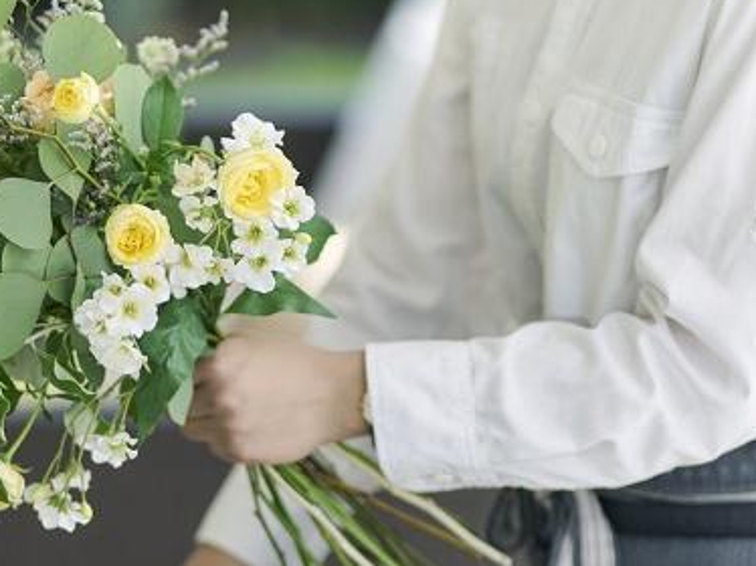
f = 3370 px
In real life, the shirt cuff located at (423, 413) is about 0.3 ft long.
